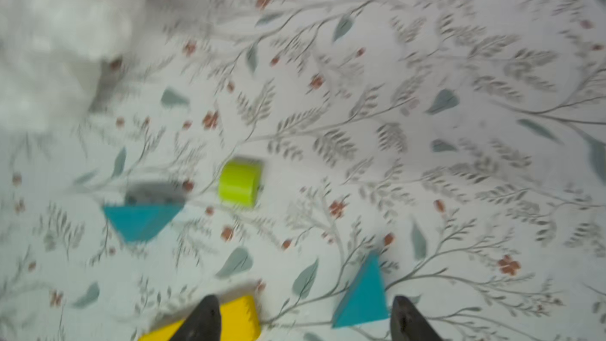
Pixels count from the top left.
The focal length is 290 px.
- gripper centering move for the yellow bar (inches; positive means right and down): -2.0, 4.6
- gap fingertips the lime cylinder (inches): 6.2
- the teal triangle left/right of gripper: right
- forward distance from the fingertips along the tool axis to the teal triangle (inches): 3.0
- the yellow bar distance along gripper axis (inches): 3.0
